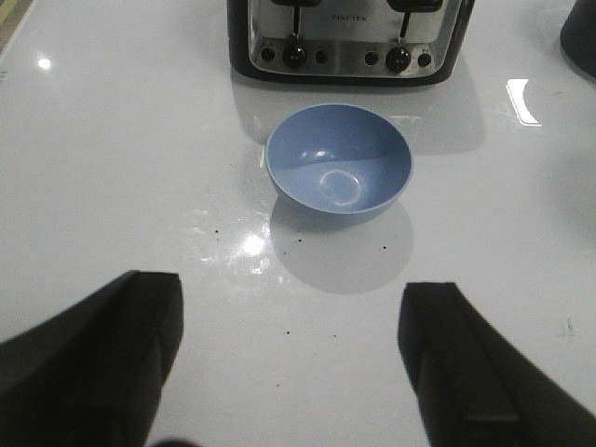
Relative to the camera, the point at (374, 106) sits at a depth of 0.54 metres.
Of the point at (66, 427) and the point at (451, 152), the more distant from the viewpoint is the point at (451, 152).
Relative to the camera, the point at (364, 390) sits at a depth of 0.35 metres.
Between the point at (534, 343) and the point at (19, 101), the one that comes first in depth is the point at (534, 343).
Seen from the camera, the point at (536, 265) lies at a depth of 0.42 metres.
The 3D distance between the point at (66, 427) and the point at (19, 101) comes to 0.56 metres.
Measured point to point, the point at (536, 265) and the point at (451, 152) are 0.15 metres apart.
